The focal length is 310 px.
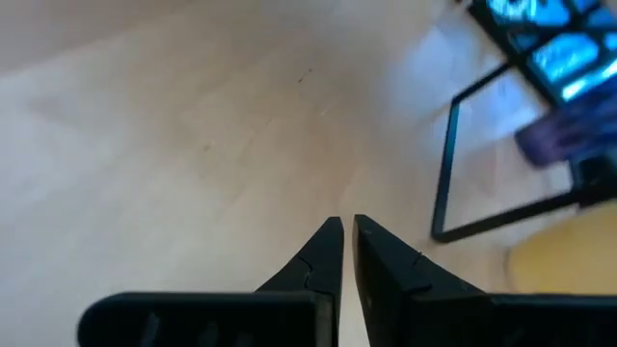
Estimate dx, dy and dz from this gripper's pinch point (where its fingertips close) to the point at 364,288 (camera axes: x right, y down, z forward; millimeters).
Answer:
(3, 9, -33)

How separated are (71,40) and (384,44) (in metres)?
0.27

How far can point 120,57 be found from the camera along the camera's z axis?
14.5 cm

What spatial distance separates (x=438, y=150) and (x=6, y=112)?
291 millimetres

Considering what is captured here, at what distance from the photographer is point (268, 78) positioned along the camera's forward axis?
0.20 metres

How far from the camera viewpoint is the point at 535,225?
35.8 cm

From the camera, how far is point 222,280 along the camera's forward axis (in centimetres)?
13.1

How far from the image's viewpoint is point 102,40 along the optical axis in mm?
143

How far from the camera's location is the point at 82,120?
0.12 meters

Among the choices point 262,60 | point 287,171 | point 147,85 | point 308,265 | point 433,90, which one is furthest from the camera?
point 433,90

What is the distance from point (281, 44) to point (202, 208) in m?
0.14

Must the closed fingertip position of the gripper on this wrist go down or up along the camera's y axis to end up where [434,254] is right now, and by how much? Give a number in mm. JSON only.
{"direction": "down", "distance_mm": 37}

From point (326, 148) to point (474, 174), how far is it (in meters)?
0.20

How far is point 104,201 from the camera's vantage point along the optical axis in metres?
0.12

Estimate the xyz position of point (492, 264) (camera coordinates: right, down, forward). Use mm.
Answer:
(154, 75, 263)

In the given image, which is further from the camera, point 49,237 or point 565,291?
point 565,291

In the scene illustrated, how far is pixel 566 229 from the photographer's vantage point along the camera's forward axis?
23.4cm

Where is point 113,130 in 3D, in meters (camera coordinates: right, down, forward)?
(-0.083, -0.019, 0.130)

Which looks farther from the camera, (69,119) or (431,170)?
(431,170)

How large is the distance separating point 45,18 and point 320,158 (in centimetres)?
14.7

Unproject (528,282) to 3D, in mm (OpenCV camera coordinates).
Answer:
(173, 84, 245)

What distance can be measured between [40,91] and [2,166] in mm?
33

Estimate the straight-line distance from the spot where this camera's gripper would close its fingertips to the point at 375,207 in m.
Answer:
0.10

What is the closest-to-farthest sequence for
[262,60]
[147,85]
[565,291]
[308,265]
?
1. [308,265]
2. [147,85]
3. [262,60]
4. [565,291]

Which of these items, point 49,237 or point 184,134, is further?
point 184,134

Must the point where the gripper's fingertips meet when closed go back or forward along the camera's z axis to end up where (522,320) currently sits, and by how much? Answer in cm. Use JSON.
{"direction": "back", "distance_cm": 7.4}

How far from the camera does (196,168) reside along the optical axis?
5.70 inches
